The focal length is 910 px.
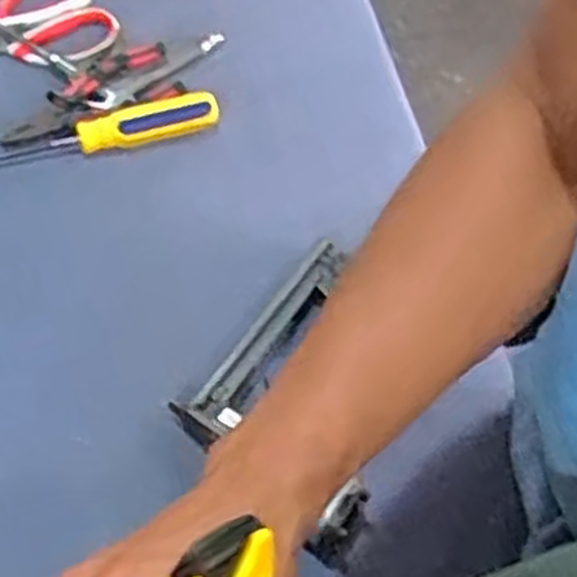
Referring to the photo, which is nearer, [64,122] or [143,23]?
[64,122]

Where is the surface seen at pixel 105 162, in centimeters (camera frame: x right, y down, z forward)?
(-14.6, -10.1, 71.4)

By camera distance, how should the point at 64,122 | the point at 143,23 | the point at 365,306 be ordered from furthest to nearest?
1. the point at 143,23
2. the point at 64,122
3. the point at 365,306

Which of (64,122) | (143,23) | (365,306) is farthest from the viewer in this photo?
(143,23)

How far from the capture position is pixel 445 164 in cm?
39.7

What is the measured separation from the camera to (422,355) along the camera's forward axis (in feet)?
1.23

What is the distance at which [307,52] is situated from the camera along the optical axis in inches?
30.59

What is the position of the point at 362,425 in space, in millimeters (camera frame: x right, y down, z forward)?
(27, 53, 358)

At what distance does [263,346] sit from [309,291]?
0.185ft

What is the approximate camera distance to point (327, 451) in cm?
34.6

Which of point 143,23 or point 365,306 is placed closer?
point 365,306

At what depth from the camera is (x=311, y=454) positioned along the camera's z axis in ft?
1.12

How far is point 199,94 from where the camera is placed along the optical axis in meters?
0.73

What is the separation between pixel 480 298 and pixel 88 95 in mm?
446

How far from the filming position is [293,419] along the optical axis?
345mm

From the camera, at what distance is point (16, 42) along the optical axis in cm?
75.5

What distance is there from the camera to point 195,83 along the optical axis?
75.5 cm

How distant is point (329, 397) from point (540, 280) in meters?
0.11

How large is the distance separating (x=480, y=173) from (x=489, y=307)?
0.06m

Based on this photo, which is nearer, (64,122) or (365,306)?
(365,306)

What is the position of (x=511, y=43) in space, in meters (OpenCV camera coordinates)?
(0.419, -0.471, 1.824)

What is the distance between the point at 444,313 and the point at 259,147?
404 mm
